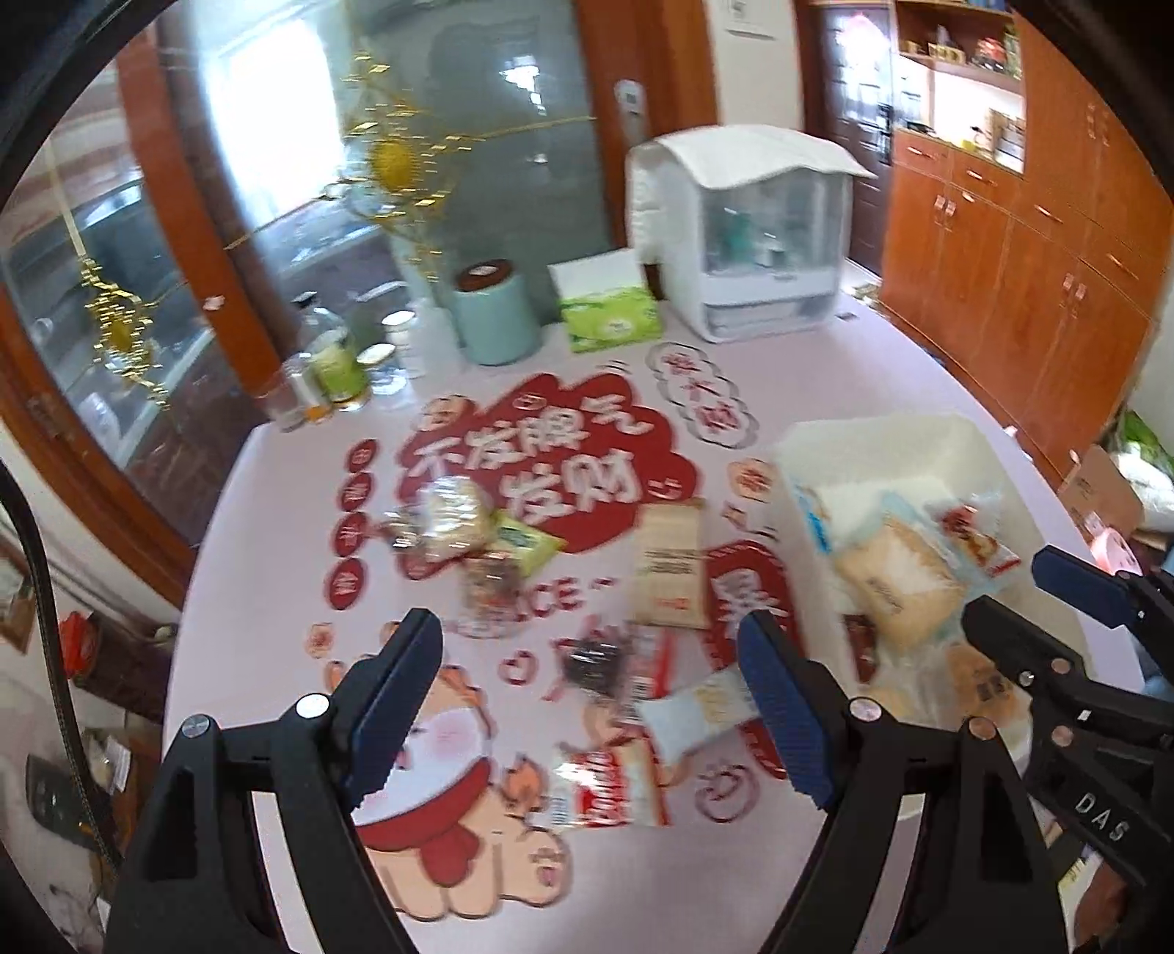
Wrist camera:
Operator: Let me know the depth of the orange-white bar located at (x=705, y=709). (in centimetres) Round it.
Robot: Roughly 28 centimetres.
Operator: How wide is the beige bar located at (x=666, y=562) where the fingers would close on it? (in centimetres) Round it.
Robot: Roughly 6 centimetres.
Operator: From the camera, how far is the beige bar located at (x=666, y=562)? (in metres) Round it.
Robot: Roughly 0.37 metres.
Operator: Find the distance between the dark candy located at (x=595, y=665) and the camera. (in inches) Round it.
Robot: Roughly 13 inches.
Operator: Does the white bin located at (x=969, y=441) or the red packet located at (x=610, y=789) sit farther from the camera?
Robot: The white bin.
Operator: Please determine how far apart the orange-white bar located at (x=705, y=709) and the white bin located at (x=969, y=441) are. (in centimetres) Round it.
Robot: Roughly 37 centimetres.
